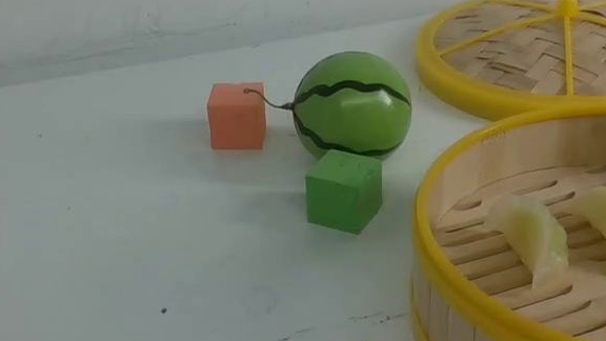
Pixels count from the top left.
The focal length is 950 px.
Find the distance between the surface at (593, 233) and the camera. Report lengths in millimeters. About 510 mm.
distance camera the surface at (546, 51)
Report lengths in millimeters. About 717 mm.
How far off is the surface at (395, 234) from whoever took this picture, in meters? About 0.568 m.
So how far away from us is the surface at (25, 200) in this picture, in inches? About 24.3 in.
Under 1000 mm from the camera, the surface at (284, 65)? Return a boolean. True
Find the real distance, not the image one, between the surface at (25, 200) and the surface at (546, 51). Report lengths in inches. About 15.4 in.
